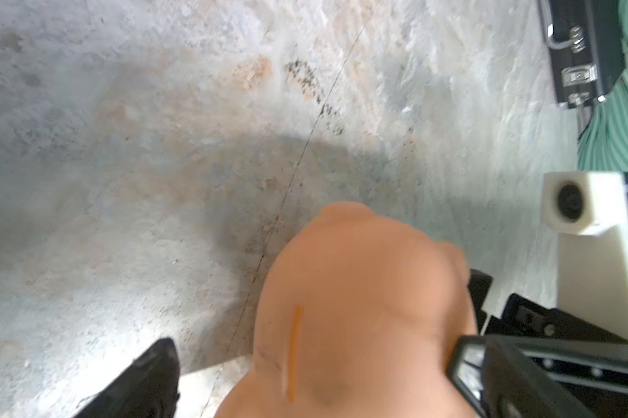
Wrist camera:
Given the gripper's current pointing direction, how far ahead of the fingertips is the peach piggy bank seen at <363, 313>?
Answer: ~0.9 in.
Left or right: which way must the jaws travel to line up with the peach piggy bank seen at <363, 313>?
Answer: Right.
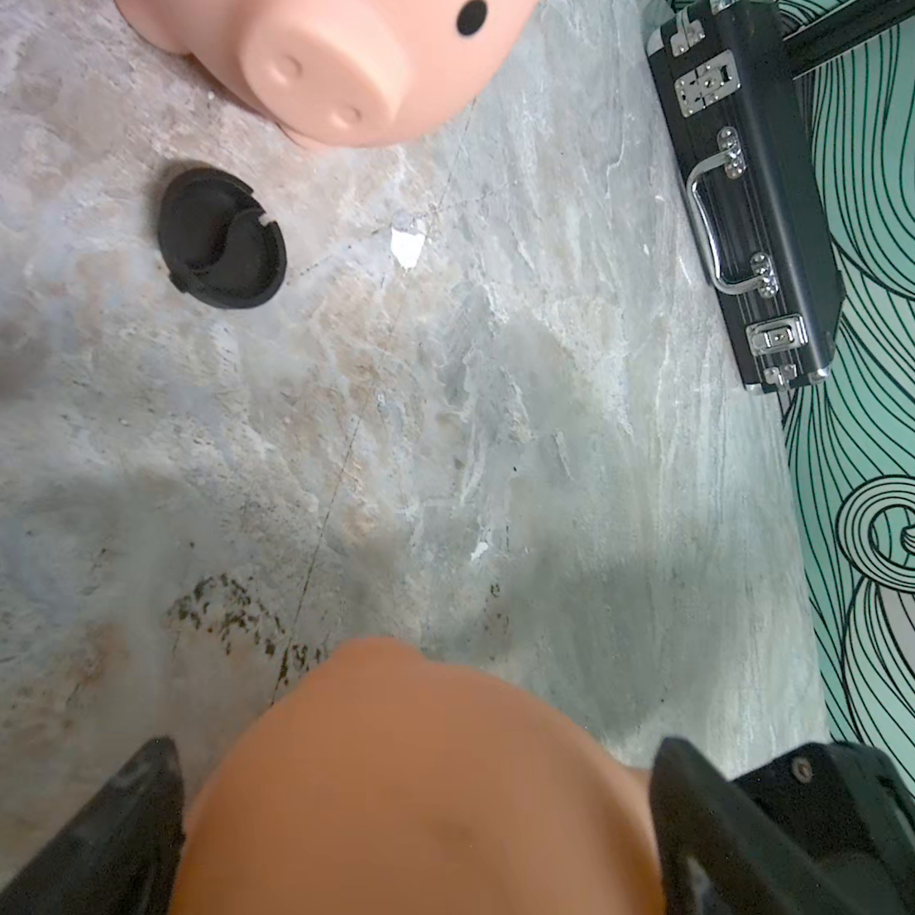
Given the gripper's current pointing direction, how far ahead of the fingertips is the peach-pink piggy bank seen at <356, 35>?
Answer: ~3.0 in.
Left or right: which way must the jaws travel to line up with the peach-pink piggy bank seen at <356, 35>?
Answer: Left.
